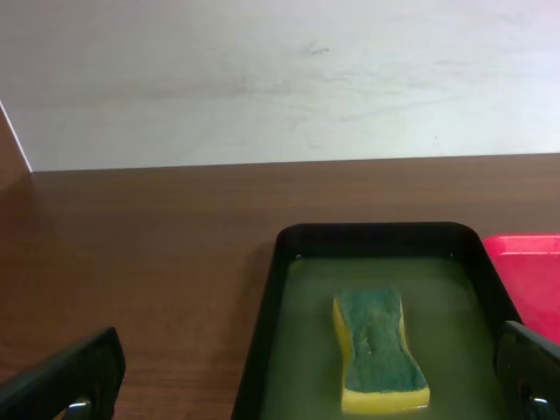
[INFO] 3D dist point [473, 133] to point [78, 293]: 0.57 m
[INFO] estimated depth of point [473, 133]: 0.57 m
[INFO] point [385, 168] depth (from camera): 0.58 m
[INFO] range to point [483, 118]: 0.56 m
